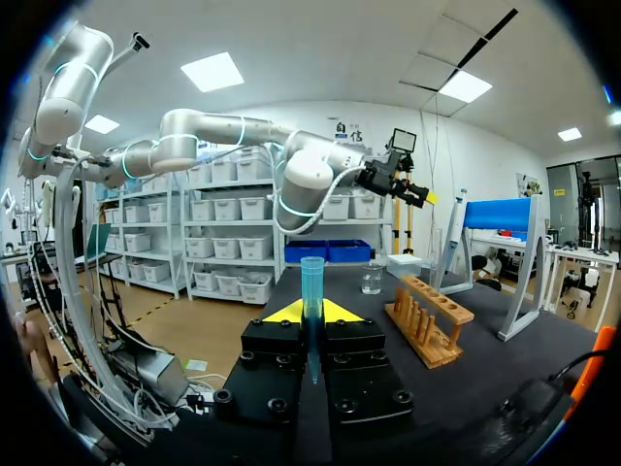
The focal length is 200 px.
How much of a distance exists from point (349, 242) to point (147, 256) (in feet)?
8.87

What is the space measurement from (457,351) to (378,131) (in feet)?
9.21

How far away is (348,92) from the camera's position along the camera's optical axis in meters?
2.28

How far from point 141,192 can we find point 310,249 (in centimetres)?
245.9

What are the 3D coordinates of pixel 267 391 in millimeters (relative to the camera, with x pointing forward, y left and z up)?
(61, 19, -66)

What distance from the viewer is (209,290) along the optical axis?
2.11 m

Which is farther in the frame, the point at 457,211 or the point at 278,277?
the point at 278,277

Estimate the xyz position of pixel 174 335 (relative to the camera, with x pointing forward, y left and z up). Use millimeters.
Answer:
(1282, 1221, -949)

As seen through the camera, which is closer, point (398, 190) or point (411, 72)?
point (398, 190)

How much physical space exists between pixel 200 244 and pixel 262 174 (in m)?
1.04

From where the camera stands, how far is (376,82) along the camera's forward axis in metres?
1.97

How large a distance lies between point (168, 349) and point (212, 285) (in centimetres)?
107.5

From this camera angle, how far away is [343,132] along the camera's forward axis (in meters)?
2.51

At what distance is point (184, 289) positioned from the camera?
2.36 meters

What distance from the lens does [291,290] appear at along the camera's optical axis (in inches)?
24.56

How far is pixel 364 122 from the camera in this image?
2.50 metres

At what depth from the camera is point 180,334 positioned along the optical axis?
1323mm

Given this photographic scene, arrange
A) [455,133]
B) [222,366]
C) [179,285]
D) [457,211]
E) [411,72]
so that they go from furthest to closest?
1. [455,133]
2. [179,285]
3. [411,72]
4. [222,366]
5. [457,211]

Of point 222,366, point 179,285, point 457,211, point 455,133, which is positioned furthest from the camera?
point 455,133

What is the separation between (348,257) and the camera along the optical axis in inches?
76.96

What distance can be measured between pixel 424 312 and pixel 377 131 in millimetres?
2729

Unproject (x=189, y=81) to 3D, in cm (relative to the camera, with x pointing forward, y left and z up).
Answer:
(165.1, 150.4, 175.0)

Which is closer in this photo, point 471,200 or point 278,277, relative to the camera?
point 278,277
